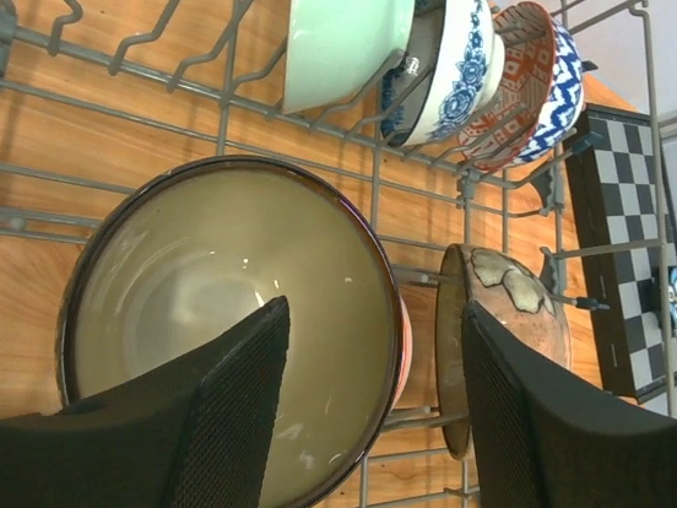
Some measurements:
Operator: Distance of the point at (542, 52) from the lens?
Robot: 32.5 centimeters
Operator: Depth comparison between the point at (356, 9) and the point at (516, 242): which is farther?
Robot: the point at (516, 242)
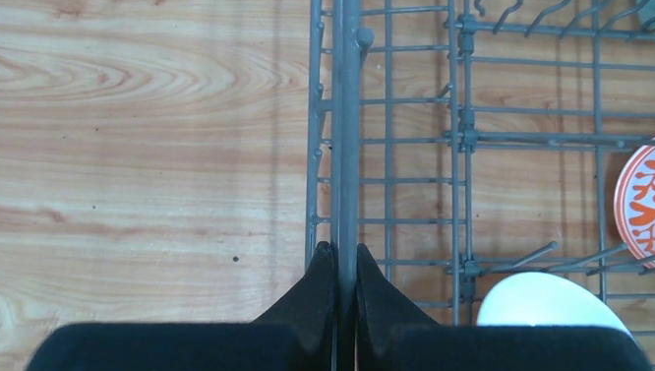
Operator: Distance of the point at (426, 33) from the lens?
Robot: 36.2 centimeters
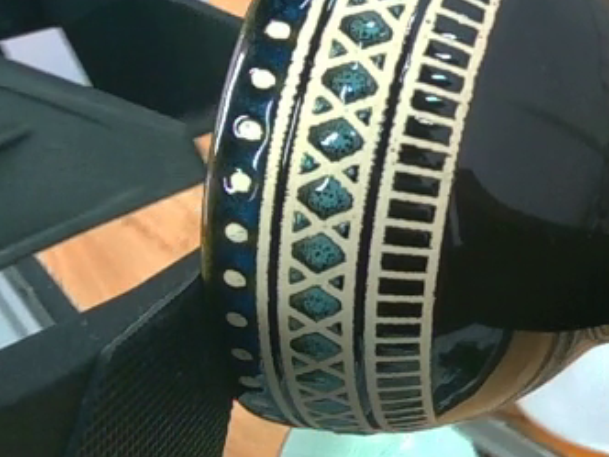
Operator: Distance of the point at (325, 228) from the lens?
Robot: 10.8 centimeters
